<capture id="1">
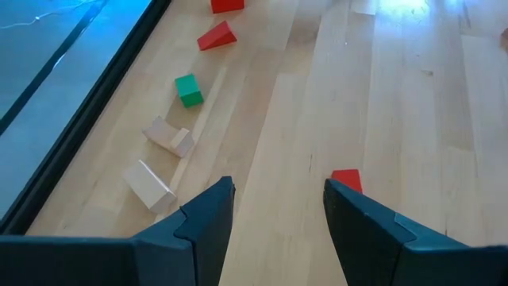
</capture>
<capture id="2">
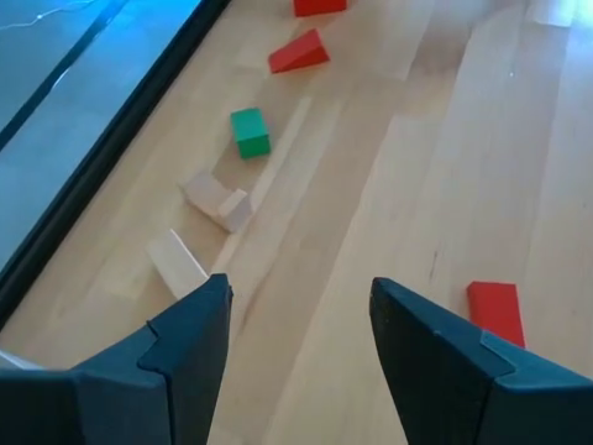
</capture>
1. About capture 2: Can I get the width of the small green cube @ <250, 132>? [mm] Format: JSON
{"value_mm": 34}
